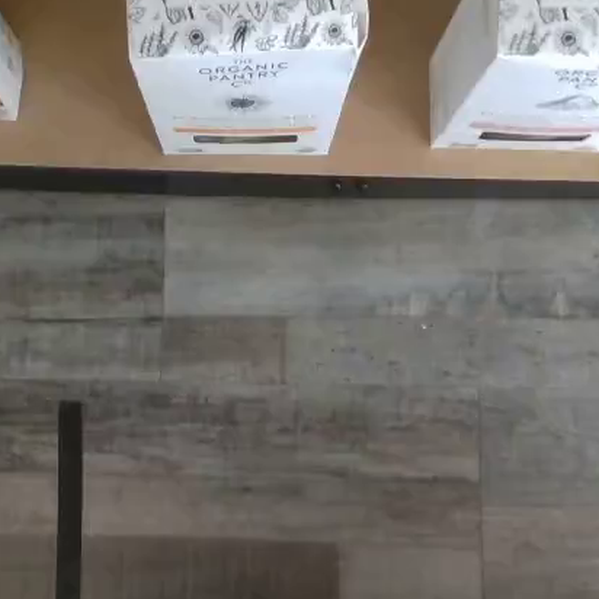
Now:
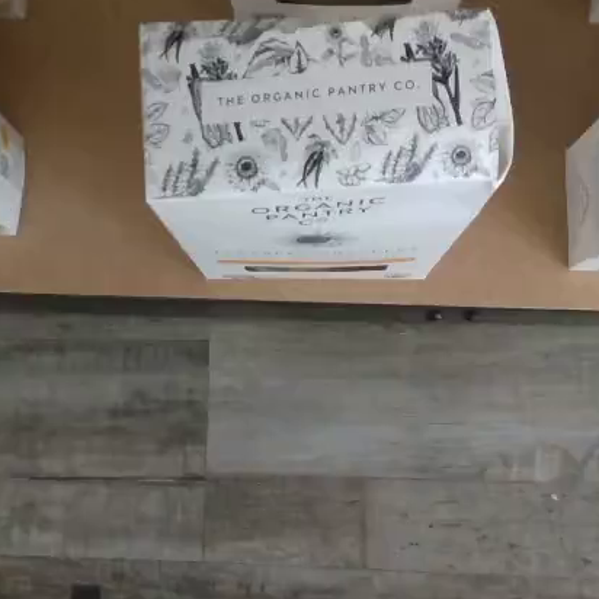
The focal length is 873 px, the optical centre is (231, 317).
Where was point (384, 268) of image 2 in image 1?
[295, 139]
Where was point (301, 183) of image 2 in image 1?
[232, 48]
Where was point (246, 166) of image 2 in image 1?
[196, 36]
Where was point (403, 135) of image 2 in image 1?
[298, 16]
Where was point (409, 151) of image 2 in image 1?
[301, 27]
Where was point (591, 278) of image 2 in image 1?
[445, 153]
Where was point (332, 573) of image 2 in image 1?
[259, 387]
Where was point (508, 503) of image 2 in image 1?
[390, 333]
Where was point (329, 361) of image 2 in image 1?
[258, 229]
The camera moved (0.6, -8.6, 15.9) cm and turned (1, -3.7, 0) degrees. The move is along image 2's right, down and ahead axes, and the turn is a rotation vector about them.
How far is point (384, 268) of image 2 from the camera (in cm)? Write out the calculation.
In image 1: (295, 139)
Lens distortion: small
Without the rotation = (295, 139) rotated by (-1, 3.7, 0) degrees = (352, 154)
Shift in y = 154 - 268 = -114 px
Pixels from centre = 154 - 317 = -163 px
Depth = (focal length * move down - pixels from centre * move ahead) / shift = (873 * (-8.6) - (-163) * 15.9) / (-114) = (-7507.8 - (-2591.7)) / (-114) = -4916.1 / (-114) = 43.1 cm
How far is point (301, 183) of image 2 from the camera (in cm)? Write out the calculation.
In image 1: (232, 48)
Lens distortion: small
Without the rotation = (232, 48) rotated by (-1, 3.7, 0) degrees = (288, 64)
Shift in y = 64 - 183 = -119 px
Pixels from centre = 64 - 317 = -253 px
Depth = (focal length * move down - pixels from centre * move ahead) / shift = (873 * (-8.6) - (-253) * 15.9) / (-119) = (-7507.8 - (-4022.7)) / (-119) = -3485.1 / (-119) = 29.3 cm
